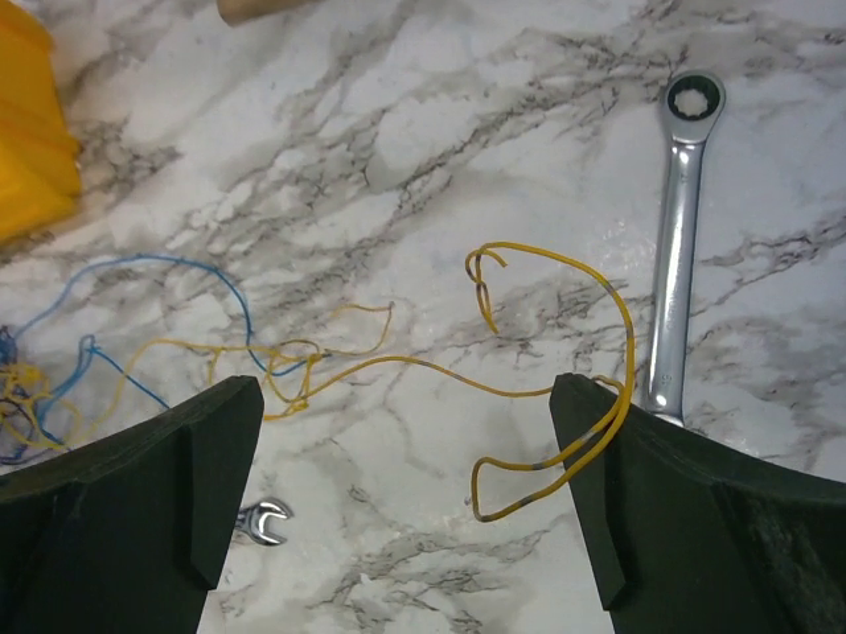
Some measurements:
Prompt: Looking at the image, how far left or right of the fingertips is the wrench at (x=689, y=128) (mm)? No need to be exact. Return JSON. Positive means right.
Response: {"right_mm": 150}

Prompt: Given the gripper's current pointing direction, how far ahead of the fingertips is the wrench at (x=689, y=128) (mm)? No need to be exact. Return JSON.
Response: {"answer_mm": 177}

